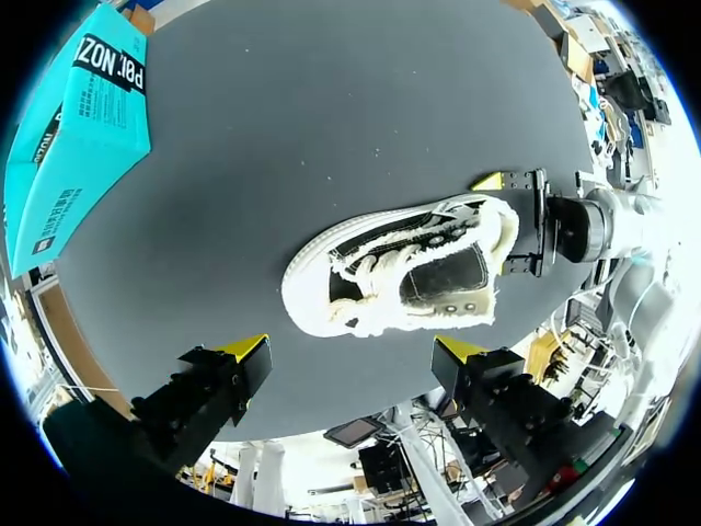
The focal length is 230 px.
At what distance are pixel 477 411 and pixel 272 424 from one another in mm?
364

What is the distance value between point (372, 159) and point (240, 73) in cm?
17.9

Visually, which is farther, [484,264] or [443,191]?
[443,191]

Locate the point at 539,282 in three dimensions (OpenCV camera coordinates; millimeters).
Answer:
(330, 45, 311)

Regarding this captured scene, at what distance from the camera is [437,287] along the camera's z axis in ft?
0.582

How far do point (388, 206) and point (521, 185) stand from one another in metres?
0.167

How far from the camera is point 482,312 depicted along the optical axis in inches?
6.34

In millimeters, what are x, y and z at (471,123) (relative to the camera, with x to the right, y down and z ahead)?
(146, -165, 223)

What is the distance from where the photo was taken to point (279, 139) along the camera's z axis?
0.647 feet

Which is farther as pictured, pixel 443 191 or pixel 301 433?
pixel 301 433

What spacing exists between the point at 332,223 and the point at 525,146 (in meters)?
0.306

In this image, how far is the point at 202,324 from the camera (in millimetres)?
228

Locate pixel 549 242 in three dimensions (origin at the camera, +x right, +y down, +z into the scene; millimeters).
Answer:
(239, -17, 206)

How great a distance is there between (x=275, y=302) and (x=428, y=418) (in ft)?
4.079

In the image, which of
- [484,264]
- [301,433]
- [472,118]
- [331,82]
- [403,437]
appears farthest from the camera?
[403,437]

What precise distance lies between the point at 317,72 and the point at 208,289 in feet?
0.860

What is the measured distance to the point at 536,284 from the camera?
1.016ft

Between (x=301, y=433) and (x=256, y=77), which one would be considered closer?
(x=256, y=77)

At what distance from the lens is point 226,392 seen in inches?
2.42

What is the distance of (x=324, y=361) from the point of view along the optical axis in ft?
0.878

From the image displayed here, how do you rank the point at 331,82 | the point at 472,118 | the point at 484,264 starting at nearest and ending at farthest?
the point at 484,264, the point at 331,82, the point at 472,118

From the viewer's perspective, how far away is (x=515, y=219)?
213 millimetres

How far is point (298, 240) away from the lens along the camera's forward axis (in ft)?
0.739
